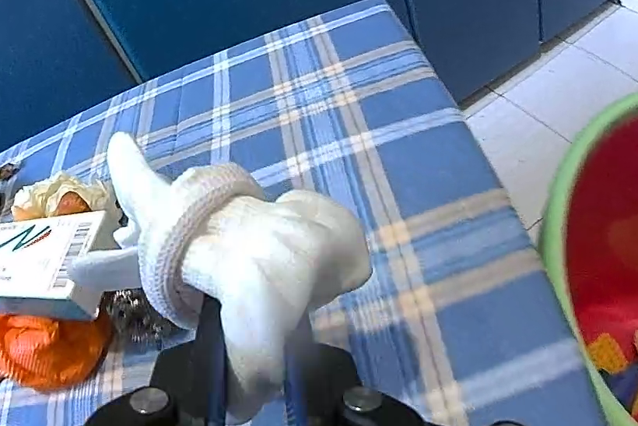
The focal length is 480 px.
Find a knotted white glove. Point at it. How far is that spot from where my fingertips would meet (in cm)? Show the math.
Where the fingertips would meet: at (258, 317), depth ≈ 12.9 cm
Knotted white glove: at (212, 234), depth ≈ 11.8 cm
Ahead = object depth - fingertip depth = 11.8 - 12.9 = -1.1 cm
Right of the fingertips ≈ -1.2 cm
Down from the fingertips ≈ -2.5 cm
Distance = sqrt(ahead^2 + right^2 + down^2) = sqrt((-1.1)^2 + (-1.2)^2 + (-2.5)^2) = 3.0 cm
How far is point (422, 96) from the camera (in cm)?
27.7
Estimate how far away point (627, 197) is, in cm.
25.5
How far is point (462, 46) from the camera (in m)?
0.876
